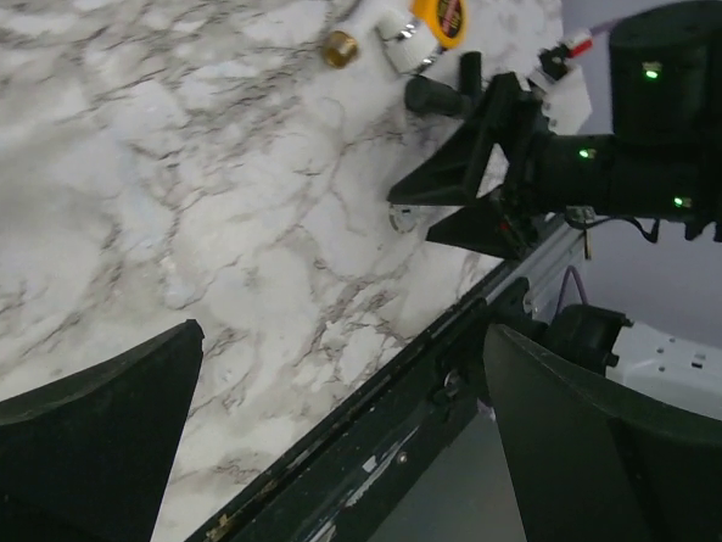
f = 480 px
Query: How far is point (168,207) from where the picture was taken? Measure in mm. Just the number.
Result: 280
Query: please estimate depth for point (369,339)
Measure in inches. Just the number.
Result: 16.6
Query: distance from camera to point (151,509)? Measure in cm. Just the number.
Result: 11.5
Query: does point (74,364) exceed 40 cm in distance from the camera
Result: No
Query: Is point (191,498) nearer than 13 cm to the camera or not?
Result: No
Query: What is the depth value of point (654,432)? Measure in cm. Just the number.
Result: 6.6
